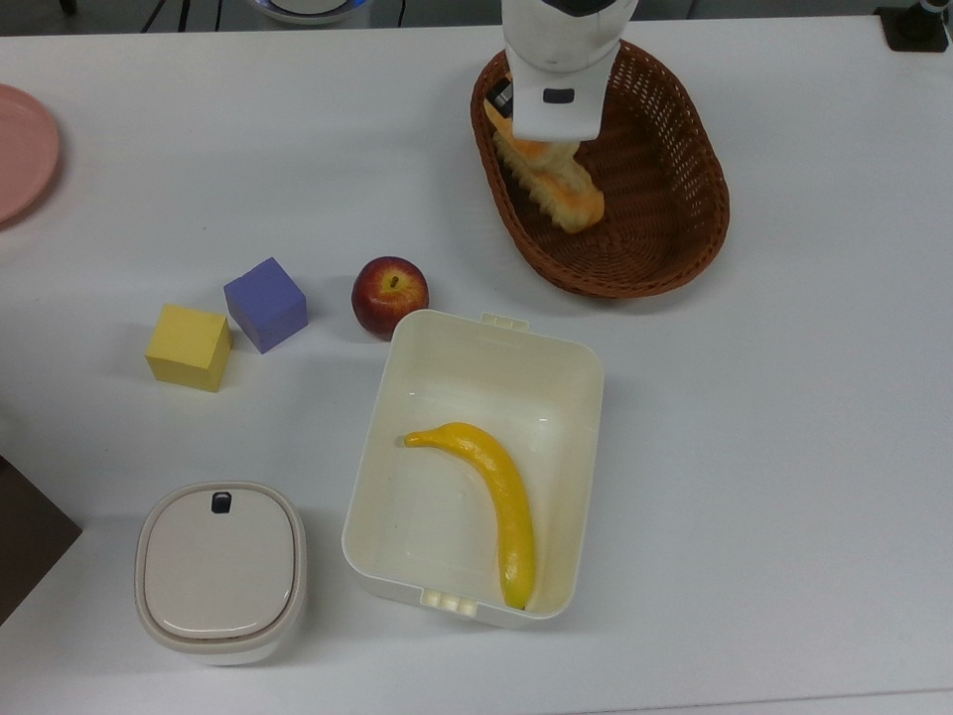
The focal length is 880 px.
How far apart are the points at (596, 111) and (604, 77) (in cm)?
2.4
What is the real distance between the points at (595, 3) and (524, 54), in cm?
11.9
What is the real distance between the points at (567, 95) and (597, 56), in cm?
3.8
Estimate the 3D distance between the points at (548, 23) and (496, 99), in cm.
23.8
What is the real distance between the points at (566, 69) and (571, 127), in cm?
4.5
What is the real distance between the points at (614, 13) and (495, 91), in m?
0.24
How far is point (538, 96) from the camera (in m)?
0.64
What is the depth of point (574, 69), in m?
0.61
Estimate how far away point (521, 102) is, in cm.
64.1
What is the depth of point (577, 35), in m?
0.52
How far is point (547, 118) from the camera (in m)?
0.64
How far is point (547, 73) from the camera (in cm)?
63.3
